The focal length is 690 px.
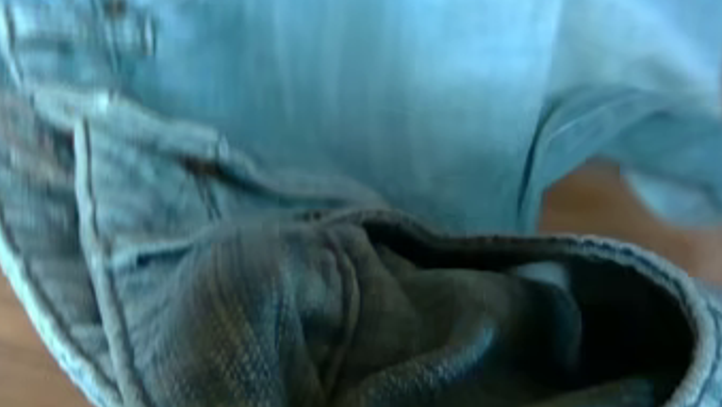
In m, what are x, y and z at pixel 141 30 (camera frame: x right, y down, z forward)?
(-0.093, -0.073, 0.286)

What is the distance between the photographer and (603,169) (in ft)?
1.442

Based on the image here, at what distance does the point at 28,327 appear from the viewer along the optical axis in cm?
31.5

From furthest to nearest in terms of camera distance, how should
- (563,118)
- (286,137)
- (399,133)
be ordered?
(563,118) > (399,133) > (286,137)

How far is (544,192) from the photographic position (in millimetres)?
420

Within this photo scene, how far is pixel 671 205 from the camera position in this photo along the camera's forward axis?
47.4cm

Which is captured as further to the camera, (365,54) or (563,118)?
(563,118)

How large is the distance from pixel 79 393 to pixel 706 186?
40.1 centimetres

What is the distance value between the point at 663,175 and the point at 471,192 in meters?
0.153

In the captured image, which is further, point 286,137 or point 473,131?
point 473,131

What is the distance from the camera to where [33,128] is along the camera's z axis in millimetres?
275

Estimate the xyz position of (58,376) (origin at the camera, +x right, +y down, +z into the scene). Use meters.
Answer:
(-0.152, 0.087, 0.330)

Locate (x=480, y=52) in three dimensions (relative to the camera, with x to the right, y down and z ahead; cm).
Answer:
(5.9, -7.6, 36.0)

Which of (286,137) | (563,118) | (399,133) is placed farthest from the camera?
(563,118)

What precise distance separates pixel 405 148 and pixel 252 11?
10.3 cm

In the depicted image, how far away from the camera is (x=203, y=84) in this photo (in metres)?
0.305

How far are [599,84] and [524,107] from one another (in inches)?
1.92

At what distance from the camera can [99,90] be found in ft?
0.924

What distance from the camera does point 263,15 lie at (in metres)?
0.311

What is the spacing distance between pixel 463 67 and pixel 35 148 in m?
0.209

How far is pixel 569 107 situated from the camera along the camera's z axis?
0.391m

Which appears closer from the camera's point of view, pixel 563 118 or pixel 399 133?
pixel 399 133

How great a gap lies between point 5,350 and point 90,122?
0.409 feet
